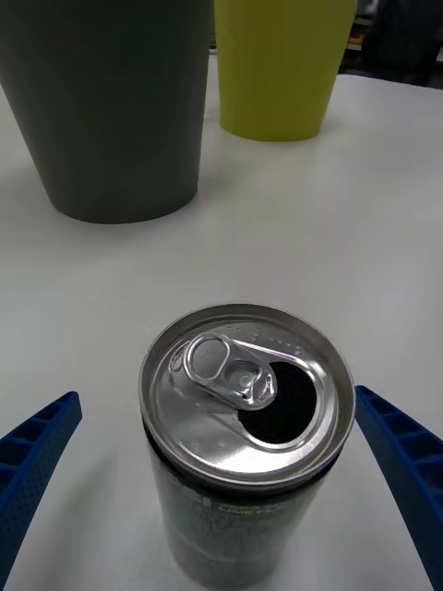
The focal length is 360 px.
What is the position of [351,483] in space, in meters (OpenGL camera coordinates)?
(0.062, -0.088, -0.170)

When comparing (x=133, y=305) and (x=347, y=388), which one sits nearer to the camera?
(x=347, y=388)

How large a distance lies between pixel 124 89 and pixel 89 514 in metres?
0.264

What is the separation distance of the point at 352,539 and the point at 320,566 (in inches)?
0.71

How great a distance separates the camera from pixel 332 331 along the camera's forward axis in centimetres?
24.1

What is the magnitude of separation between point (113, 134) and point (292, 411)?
0.264m

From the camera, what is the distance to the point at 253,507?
2.99 inches

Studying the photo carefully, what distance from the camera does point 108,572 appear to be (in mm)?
142

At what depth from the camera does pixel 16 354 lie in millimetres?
219

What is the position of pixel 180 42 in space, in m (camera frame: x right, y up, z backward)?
(-0.029, 0.184, -0.260)

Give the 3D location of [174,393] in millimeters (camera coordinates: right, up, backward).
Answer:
(-11, -23, -87)

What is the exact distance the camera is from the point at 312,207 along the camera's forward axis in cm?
37.0

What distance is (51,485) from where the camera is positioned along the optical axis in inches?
6.49

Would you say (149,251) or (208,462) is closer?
(208,462)

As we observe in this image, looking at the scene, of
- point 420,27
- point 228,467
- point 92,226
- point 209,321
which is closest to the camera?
point 228,467

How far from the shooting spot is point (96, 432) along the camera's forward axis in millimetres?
184

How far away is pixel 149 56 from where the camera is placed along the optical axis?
25.1 cm

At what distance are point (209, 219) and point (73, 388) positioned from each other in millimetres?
203

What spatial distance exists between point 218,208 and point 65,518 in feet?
0.937

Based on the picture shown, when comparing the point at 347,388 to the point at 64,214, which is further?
the point at 64,214

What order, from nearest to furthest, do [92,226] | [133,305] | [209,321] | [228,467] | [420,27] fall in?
[228,467]
[209,321]
[133,305]
[92,226]
[420,27]

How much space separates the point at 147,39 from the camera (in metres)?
0.243

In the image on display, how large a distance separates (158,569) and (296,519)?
0.081 m
